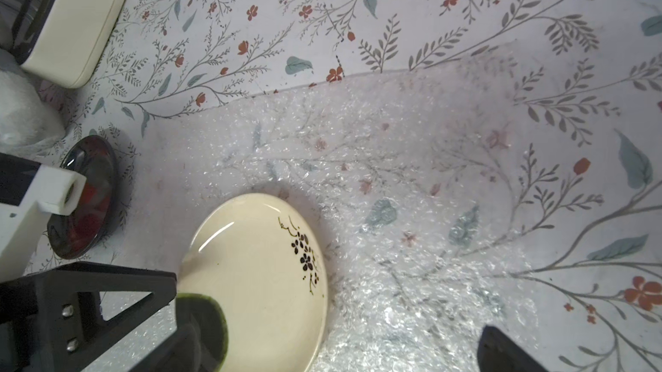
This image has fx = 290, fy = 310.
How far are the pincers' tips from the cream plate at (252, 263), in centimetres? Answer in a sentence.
The cream plate at (252, 263) sits 18.5 centimetres from the gripper's fingertips.
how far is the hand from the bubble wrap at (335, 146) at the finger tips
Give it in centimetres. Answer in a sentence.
From the end effector fingertips to the bubble wrap it is 17.3 centimetres.
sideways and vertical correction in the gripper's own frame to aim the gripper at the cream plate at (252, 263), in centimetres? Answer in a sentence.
The sideways and vertical offset from the gripper's axis to the cream plate at (252, 263) is 8.1 centimetres to the left and 9.2 centimetres down.
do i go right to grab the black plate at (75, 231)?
No.
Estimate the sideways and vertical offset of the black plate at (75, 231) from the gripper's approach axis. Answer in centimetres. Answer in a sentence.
The alignment correction needed for the black plate at (75, 231) in gripper coordinates is 34.0 centimetres to the left and 13.0 centimetres down.
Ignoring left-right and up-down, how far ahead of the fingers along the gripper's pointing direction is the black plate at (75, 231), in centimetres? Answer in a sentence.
Along where the gripper points, the separation between its tips and the black plate at (75, 231) is 23.6 centimetres.
